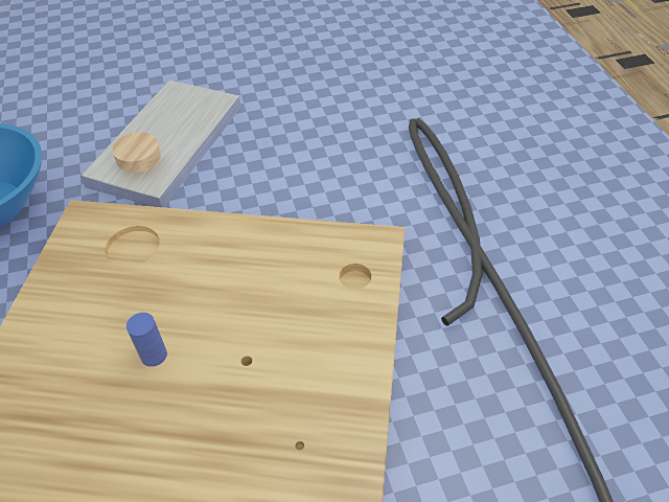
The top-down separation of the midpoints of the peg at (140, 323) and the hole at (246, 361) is 5 cm.
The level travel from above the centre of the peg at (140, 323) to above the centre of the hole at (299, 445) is 9 cm.
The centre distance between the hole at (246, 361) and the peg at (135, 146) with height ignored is 17 cm.
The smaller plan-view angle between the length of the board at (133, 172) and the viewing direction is 22°.
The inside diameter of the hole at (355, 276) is 2 cm.
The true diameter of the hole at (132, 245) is 3 cm.
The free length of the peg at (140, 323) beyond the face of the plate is 3 cm.
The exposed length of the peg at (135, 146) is 1 cm.
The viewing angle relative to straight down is 41°.
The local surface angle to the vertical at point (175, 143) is 90°.
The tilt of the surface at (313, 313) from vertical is 90°.
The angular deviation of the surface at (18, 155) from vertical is 34°.
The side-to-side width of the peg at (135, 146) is 3 cm.
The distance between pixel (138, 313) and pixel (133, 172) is 14 cm.
